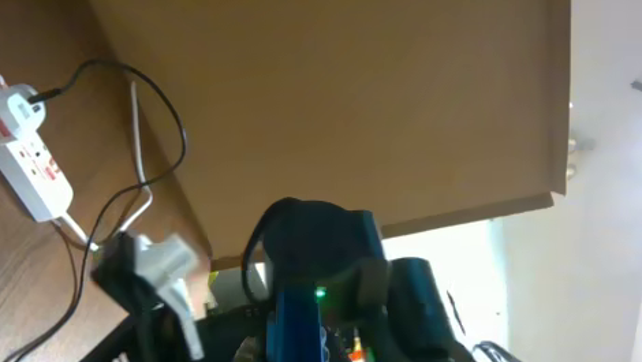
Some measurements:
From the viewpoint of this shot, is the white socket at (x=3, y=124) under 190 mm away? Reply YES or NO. NO.
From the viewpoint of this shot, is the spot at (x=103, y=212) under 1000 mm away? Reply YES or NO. YES.
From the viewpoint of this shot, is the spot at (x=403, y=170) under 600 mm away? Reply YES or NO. NO.
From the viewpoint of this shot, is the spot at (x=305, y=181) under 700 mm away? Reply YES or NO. NO.
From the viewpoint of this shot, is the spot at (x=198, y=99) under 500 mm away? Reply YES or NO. NO.
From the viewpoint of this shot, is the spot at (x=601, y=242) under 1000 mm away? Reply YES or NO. NO.
